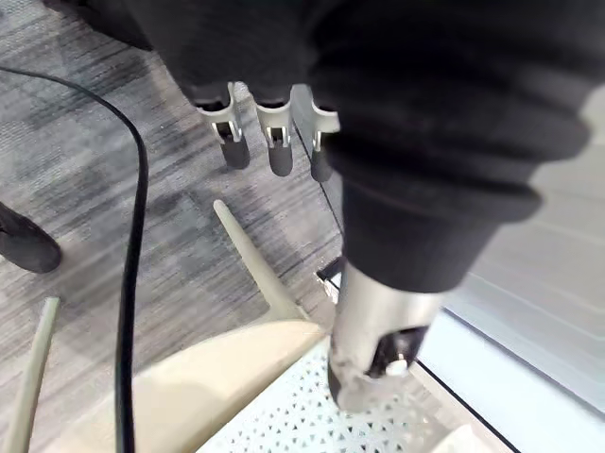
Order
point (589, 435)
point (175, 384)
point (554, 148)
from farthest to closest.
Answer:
point (589, 435), point (175, 384), point (554, 148)

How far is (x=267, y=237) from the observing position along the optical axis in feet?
2.127

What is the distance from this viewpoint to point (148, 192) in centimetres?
51.6

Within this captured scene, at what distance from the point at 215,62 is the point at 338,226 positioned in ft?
2.204

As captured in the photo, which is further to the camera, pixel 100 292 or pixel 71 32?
pixel 100 292

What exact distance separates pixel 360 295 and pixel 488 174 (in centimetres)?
4.1

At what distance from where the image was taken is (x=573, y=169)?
18.9 centimetres

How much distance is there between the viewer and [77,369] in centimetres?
56.2

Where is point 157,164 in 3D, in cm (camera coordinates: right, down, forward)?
(-27.2, -12.5, 50.7)

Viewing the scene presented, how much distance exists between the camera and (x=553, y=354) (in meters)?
0.325

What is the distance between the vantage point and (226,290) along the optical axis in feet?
2.116

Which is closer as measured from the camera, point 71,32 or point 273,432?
point 273,432

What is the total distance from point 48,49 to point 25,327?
0.460 metres

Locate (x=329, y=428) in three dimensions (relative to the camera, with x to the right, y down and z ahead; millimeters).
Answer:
(15, 152, 222)

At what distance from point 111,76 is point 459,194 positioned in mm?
570

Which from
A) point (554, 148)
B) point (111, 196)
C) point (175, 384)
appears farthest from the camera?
point (111, 196)

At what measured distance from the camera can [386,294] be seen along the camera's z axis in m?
0.068

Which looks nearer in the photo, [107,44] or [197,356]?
[197,356]

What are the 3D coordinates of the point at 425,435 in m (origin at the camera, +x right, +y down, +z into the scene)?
(0.085, 0.148, 0.209)

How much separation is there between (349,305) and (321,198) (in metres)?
0.610

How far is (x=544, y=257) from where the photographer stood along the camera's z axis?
0.826ft

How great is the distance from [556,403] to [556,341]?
149 mm

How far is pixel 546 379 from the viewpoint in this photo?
14.44 inches
